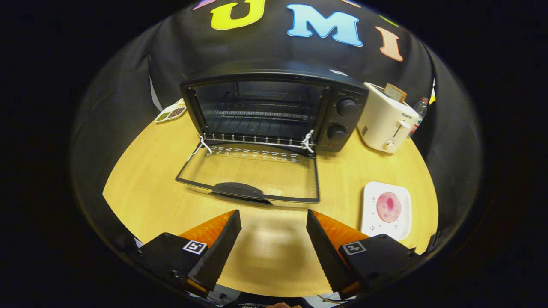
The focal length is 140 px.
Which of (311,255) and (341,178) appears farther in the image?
(341,178)

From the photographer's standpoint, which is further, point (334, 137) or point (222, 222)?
point (334, 137)

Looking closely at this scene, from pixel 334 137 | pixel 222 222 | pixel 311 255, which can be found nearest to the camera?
pixel 222 222

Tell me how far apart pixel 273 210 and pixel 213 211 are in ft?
0.355

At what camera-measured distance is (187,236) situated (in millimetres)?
70

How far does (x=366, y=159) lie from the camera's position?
32.5cm

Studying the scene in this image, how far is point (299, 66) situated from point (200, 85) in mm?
201

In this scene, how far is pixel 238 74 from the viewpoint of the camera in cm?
17.9

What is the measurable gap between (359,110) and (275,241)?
296 millimetres

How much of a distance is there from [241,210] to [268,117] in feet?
0.932

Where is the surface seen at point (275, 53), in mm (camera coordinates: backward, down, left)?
(-459, -545, 13)

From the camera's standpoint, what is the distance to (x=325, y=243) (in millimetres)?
77

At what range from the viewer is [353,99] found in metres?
0.193

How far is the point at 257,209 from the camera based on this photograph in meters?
0.219

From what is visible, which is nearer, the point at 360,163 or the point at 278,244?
the point at 278,244

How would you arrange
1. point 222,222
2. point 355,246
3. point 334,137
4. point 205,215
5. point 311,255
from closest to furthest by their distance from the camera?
point 355,246
point 222,222
point 311,255
point 205,215
point 334,137

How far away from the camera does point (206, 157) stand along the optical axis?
29.9cm

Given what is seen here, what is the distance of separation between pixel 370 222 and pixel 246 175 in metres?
0.275

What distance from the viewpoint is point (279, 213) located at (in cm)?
21.6

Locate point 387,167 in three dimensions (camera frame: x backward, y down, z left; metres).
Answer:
(-0.306, 0.038, -0.322)

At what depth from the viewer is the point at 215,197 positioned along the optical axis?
0.228 meters

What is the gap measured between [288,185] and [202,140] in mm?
220

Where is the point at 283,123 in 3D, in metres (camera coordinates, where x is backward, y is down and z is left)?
(-0.363, -0.101, -0.015)
